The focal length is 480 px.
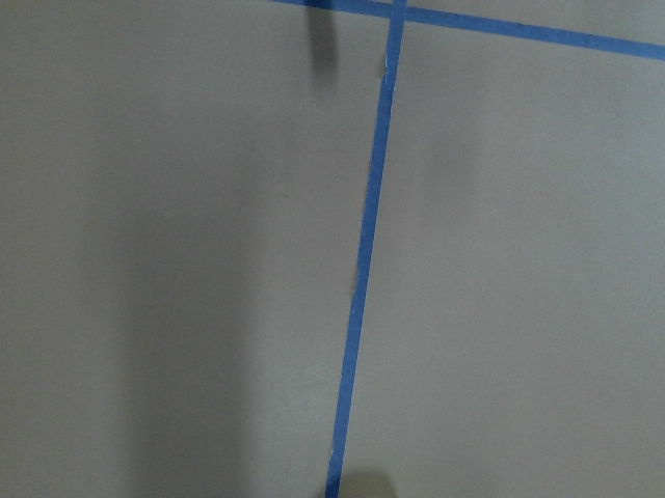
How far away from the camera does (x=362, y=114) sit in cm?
34.0

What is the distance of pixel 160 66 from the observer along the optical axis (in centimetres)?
33.4

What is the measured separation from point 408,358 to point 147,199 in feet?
0.720

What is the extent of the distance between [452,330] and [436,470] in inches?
4.17

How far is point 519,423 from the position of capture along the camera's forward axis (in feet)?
1.170

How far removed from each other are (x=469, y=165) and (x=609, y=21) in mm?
144

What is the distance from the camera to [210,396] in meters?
0.348

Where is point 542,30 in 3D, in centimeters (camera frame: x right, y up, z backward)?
(14.9, 15.5, -34.1)

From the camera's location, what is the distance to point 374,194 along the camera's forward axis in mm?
344

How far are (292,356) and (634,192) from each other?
0.276 m

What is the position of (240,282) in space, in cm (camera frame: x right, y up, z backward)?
(-6.7, -2.5, -34.4)

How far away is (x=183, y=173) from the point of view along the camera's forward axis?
13.33 inches

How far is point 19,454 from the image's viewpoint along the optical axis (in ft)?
1.134

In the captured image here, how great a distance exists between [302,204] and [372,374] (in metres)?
0.133

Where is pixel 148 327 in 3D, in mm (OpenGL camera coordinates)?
(-133, -57, -344)

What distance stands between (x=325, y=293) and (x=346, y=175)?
86 mm

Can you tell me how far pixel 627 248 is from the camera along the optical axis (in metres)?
0.352

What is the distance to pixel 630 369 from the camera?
0.357m
